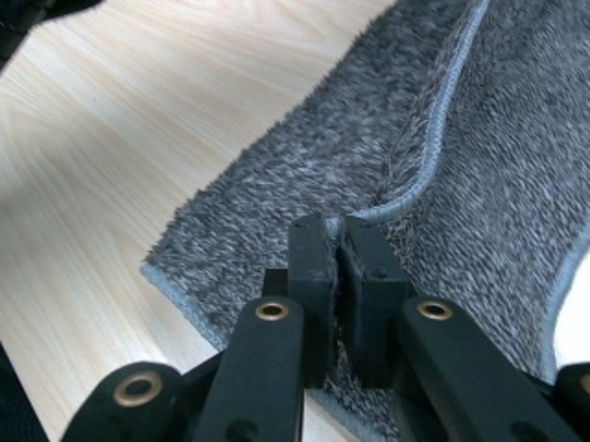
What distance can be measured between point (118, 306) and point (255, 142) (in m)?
0.104

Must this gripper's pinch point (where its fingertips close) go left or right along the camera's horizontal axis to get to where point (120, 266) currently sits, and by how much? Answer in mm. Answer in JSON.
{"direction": "left", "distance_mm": 90}

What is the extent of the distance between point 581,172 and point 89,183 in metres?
0.235

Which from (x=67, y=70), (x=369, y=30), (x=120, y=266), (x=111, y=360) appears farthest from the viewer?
(x=67, y=70)

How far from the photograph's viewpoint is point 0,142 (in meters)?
0.263

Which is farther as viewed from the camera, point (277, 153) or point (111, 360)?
point (277, 153)

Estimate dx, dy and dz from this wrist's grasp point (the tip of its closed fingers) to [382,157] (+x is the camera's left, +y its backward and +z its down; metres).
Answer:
(-0.031, -0.070, -0.035)

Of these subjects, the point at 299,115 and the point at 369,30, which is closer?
the point at 299,115

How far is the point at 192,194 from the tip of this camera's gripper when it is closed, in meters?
0.110

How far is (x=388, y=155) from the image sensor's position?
0.182m

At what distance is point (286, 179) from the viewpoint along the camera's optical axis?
18.7 cm

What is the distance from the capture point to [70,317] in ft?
0.583

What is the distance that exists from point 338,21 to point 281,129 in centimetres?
10.1

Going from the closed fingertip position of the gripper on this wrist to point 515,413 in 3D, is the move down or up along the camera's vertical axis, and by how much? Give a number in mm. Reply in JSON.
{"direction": "down", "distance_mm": 17}

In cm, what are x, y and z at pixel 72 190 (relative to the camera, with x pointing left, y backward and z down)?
(12.4, -22.3, -1.7)

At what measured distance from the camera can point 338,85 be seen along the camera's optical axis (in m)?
0.221

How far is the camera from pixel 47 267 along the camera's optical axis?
7.71 inches

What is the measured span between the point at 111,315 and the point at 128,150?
10.3cm

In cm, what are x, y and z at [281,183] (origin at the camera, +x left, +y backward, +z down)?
(0.6, -18.6, -1.7)

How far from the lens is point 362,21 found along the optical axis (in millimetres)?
255

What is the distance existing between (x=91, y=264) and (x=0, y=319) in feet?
0.155

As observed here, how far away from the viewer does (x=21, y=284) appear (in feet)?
0.635

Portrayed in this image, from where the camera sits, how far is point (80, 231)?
20.5 cm

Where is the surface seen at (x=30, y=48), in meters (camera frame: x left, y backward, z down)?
(0.219, -0.328, -0.143)

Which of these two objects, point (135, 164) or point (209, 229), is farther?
point (135, 164)

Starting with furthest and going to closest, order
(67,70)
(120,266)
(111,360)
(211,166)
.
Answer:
(67,70) → (211,166) → (120,266) → (111,360)

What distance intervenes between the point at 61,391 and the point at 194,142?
0.443 ft
